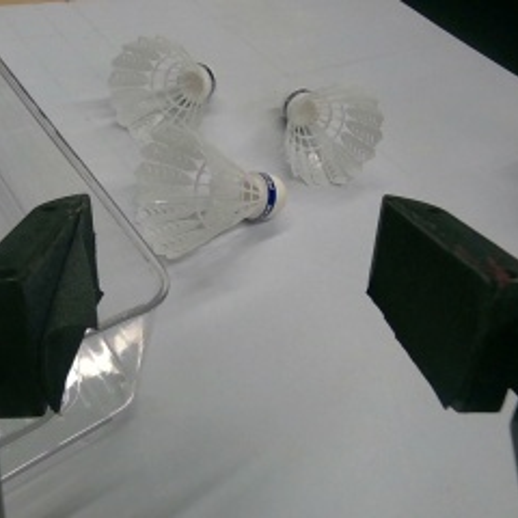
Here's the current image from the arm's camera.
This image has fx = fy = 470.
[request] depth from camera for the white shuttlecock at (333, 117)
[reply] 303 mm
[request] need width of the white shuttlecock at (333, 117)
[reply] 59 mm
